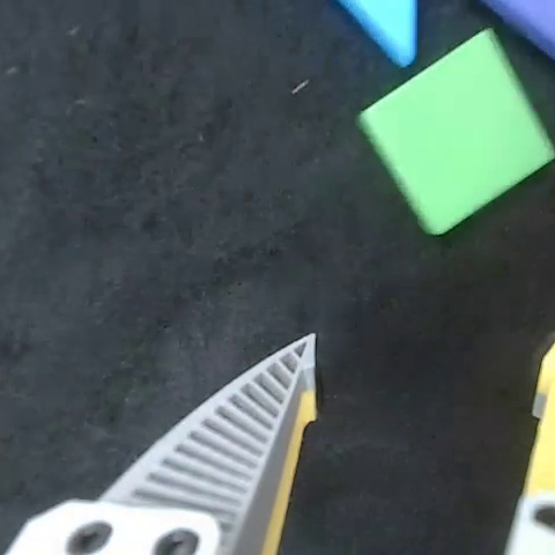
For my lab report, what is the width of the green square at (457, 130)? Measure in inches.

1.4 in.

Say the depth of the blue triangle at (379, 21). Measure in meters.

0.119 m.

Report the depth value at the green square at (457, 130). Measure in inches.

4.9 in.

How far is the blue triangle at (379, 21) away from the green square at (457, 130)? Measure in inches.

1.2 in.

